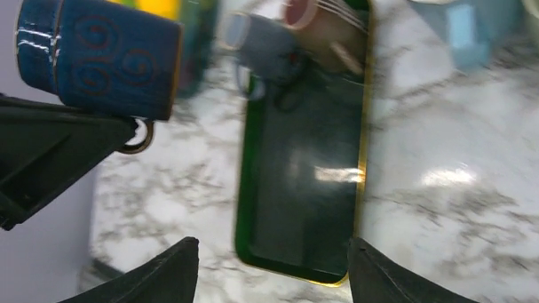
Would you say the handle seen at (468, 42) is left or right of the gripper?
Right
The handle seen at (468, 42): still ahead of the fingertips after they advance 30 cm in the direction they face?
No
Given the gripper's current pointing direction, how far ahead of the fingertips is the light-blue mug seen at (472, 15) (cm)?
15.4 cm
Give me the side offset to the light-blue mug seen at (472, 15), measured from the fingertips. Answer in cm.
Right by 12.9 cm
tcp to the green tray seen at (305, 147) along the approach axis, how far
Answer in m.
0.240 m
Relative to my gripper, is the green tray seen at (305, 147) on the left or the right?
Right
